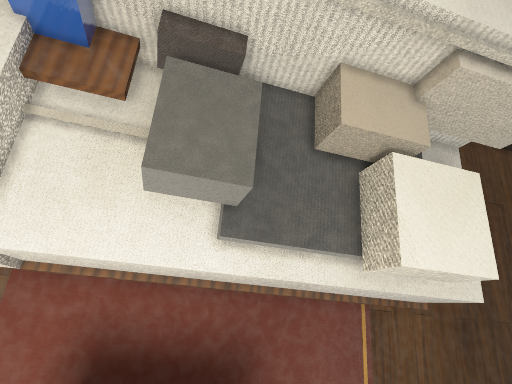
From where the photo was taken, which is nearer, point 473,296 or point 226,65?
point 226,65

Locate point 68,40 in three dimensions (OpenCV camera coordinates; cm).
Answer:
(-56.2, -45.4, 93.5)

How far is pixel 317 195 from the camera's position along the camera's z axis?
1.084m

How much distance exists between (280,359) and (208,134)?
1085 mm

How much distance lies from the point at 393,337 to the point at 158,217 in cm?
136.5

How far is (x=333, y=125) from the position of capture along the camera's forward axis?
101.1cm

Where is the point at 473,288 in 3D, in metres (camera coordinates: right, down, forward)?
(0.872, 0.387, 1.250)

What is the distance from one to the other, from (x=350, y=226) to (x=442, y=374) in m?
1.175

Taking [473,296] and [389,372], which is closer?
[473,296]

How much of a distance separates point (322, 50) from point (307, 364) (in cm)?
130.5

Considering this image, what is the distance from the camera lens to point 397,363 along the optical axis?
1565 millimetres

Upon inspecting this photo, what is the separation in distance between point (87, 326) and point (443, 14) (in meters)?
1.589

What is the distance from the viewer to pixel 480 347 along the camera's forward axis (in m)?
1.738

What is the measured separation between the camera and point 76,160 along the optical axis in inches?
37.65

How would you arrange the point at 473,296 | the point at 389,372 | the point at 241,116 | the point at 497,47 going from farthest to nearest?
the point at 389,372, the point at 473,296, the point at 497,47, the point at 241,116

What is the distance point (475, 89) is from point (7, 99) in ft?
4.605

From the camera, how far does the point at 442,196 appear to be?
100.3cm

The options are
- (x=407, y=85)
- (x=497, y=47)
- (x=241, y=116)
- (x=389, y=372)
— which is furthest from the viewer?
(x=389, y=372)

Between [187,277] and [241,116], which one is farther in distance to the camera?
[187,277]

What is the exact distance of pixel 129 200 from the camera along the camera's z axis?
0.965 metres

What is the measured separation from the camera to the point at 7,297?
1171 mm

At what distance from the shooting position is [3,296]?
1.168m

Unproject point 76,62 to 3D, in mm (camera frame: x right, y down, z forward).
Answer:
(-535, -386, 929)
